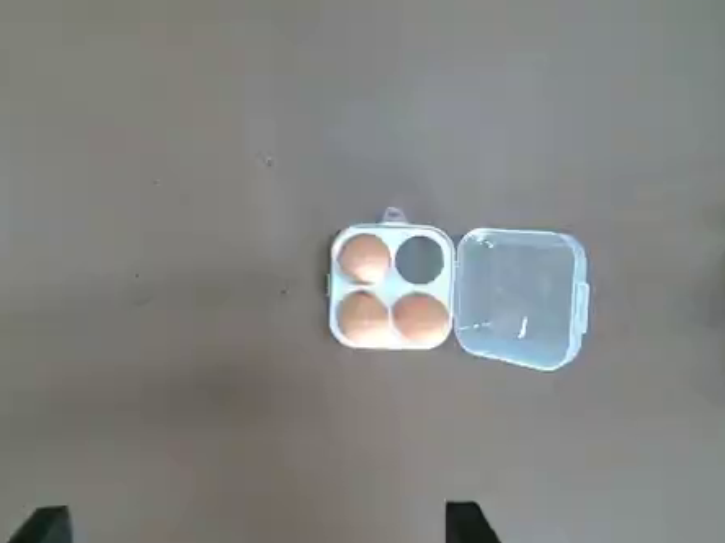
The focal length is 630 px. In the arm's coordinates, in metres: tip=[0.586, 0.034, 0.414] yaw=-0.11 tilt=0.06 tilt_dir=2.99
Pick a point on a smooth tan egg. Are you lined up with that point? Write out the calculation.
Smooth tan egg: pixel (364, 325)
Where the gripper would land: (317, 295)
Gap right in the image ≈ 0.040 m
Gap up in the image ≈ -0.019 m
Image right, in the arm's axes = (cos(yaw), sin(yaw)) = (cos(-0.11), sin(-0.11)) = (0.994, -0.110)
Image up, in the arm's axes = (-sin(yaw), cos(yaw)) = (0.110, 0.994)
Move = gap right × image right + gap up × image up = 0.040 × (0.994, -0.110) + (-0.019) × (0.110, 0.994) = (0.038, -0.023) m
Target = tip + move = (0.586, 0.034) + (0.038, -0.023) = (0.624, 0.011) m
Distance to move = √(0.038² + (-0.023)²) = 0.044 m
Lined up (within 0.02 m)? 0.044 ≥ 0.02, so no
